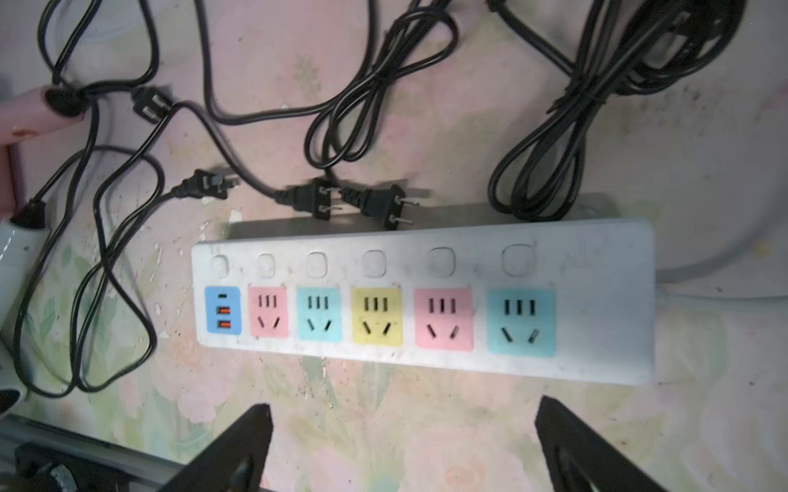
(1) If the camera's axes are x right, y down, z forward, what are the coordinates of the power strip relative to the camera, in centimetres?
Solution: (10.0, 2.1, 13.6)
(2) Along the camera axes (x right, y down, z forward), how far is the paired plugs from the camera in each direction? Give signed values in centimetres.
Solution: (-5.7, -3.6, 20.1)
